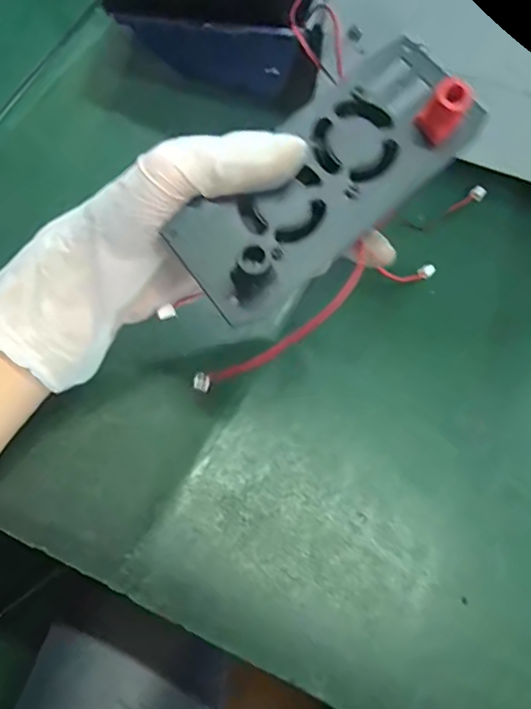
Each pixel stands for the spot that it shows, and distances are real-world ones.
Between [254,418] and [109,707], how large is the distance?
0.273 meters

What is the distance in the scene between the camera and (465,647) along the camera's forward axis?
0.261 metres

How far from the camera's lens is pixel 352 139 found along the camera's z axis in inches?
9.16

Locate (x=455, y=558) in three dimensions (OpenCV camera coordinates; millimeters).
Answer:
(97, 105, 277)

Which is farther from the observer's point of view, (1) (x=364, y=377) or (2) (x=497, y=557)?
(1) (x=364, y=377)

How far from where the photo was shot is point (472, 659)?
0.852 ft

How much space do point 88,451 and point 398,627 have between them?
0.180m

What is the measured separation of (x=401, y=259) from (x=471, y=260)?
48 mm

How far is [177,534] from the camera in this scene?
0.273m

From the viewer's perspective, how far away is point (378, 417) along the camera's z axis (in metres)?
0.310

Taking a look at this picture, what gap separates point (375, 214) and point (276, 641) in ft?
0.667

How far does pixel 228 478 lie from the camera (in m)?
0.287

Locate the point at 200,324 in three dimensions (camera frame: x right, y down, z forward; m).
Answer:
(-0.037, -0.017, 0.311)

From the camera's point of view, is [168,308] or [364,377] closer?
[168,308]

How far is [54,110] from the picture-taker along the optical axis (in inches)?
15.45

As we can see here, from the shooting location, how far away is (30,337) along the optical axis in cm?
23.8

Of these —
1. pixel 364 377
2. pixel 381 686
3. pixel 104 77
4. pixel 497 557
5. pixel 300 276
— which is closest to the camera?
pixel 300 276

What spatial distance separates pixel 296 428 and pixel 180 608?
0.107 m

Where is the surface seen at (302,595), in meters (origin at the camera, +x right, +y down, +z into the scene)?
(0.018, 0.119, 0.266)

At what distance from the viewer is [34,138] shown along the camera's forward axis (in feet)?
1.264

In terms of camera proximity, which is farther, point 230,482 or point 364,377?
point 364,377

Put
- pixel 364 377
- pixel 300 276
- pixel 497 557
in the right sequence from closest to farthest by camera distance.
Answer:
1. pixel 300 276
2. pixel 497 557
3. pixel 364 377

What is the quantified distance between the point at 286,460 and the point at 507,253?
20.4cm
